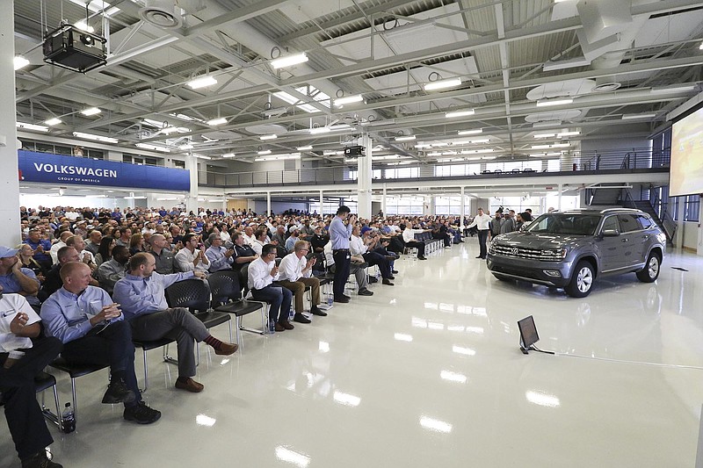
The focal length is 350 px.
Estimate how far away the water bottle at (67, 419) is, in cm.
250.6
